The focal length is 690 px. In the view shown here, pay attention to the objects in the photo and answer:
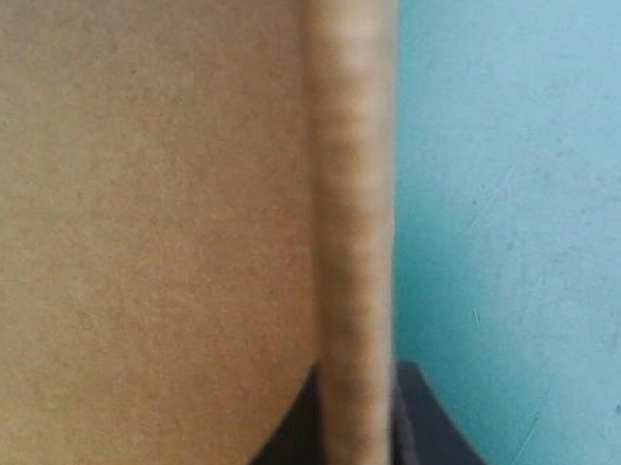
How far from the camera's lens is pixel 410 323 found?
0.335 meters

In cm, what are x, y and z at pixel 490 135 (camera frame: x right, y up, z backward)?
(9.2, 4.9, -34.4)

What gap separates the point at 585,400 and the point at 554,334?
0.105 ft

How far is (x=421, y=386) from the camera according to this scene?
0.108 meters

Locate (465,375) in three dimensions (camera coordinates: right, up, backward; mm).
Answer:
(74, -68, -325)

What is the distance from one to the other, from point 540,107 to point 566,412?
5.88 inches

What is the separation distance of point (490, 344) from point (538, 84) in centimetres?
13.4

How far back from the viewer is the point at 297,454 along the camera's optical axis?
87 millimetres

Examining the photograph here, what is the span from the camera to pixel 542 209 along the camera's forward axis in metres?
0.331

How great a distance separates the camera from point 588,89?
1.108 ft

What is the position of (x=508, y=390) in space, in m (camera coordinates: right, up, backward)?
(0.093, -0.074, -0.319)

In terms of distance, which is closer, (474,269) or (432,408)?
(432,408)

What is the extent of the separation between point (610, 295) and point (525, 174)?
2.79 inches

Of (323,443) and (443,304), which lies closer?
(323,443)

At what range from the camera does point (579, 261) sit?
322 millimetres

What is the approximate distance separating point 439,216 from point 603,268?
8.2cm

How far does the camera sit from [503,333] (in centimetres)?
32.4

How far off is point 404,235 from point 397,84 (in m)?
0.081

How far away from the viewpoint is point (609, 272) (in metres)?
0.318

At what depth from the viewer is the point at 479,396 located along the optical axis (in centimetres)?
32.1

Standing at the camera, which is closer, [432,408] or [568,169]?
[432,408]
